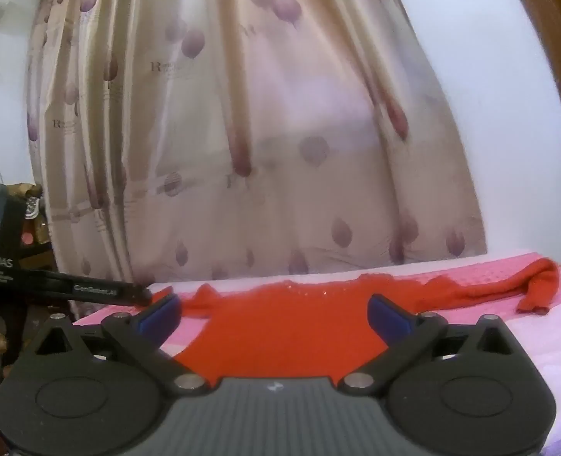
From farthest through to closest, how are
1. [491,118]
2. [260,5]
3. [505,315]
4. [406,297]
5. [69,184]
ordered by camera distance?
[69,184], [260,5], [491,118], [406,297], [505,315]

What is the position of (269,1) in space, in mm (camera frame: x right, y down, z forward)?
(-29, -718, 703)

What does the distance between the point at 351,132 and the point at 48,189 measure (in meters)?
1.241

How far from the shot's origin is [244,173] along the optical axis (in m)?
0.779

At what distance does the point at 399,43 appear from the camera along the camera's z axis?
62.6 cm

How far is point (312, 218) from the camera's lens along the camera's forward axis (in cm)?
79.0

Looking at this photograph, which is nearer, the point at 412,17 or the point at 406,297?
the point at 406,297

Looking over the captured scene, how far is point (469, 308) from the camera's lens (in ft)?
1.402

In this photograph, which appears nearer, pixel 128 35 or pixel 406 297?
pixel 406 297

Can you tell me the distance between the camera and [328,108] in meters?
0.724

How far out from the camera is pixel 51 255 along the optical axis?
0.958 metres

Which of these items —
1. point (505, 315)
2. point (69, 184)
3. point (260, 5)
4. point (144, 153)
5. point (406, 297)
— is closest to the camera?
point (505, 315)

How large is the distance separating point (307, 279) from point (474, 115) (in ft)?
2.192

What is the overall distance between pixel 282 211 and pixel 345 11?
60.2cm

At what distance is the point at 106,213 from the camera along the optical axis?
90.8 centimetres

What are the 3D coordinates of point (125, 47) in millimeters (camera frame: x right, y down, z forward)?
(-579, -677, 805)

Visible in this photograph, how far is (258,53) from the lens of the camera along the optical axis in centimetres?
73.3

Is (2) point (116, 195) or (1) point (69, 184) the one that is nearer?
(2) point (116, 195)

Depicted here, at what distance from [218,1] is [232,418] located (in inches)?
38.50

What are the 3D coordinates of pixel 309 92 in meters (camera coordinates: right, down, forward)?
(0.080, -0.372, 0.731)

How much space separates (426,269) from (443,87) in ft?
1.652

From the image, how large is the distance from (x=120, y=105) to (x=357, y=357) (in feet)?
3.387

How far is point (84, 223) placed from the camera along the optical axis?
3.328 ft
